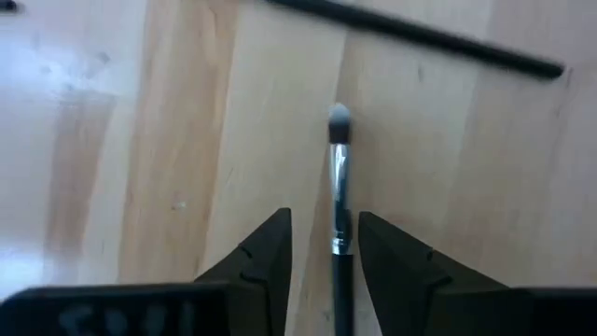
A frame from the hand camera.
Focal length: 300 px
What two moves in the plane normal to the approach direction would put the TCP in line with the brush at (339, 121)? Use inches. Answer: 0.2 in to the right / 1.3 in up.
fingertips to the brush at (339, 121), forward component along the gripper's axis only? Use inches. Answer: 0.6 in.
